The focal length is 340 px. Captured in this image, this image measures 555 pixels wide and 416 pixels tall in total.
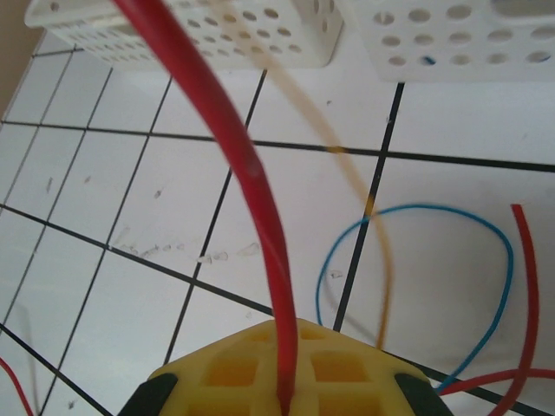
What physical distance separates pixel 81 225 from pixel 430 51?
0.293 meters

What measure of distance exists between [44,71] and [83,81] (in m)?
0.106

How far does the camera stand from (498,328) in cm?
14.1

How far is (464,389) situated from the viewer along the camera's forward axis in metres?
0.140

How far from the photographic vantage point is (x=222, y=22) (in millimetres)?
200

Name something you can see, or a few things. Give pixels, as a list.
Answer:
- red cable [251,173]
- white baskets [199,38]

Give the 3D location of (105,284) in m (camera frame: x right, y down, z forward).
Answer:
(-0.132, 0.056, 0.262)

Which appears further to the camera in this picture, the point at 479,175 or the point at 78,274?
the point at 78,274

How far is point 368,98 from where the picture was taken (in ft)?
0.661

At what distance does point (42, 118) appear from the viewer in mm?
398

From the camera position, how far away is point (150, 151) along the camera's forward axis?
28.4cm

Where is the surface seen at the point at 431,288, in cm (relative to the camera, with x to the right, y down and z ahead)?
(7.1, 3.5, 15.7)

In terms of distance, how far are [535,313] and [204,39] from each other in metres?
0.236

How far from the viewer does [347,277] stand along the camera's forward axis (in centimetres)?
17.7

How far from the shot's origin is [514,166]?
156 mm

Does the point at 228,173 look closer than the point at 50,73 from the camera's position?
Yes

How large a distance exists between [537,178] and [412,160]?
0.054m
